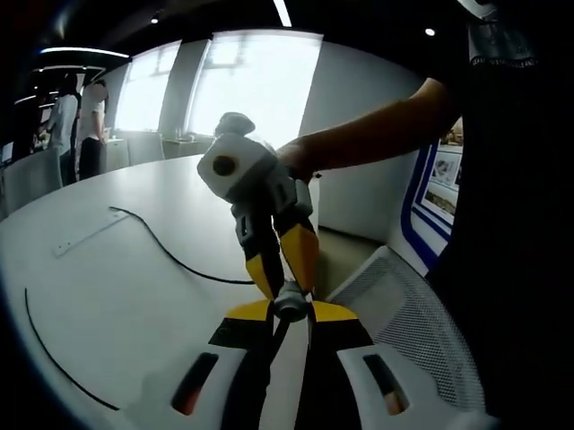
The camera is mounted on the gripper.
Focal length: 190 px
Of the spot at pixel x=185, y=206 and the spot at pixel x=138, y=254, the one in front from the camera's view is the spot at pixel x=138, y=254.
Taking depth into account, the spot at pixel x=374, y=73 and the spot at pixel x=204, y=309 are 265 centimeters apart.
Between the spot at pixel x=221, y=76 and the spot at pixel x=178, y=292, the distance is 295 centimeters.
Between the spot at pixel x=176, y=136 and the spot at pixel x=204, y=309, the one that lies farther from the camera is the spot at pixel x=176, y=136.
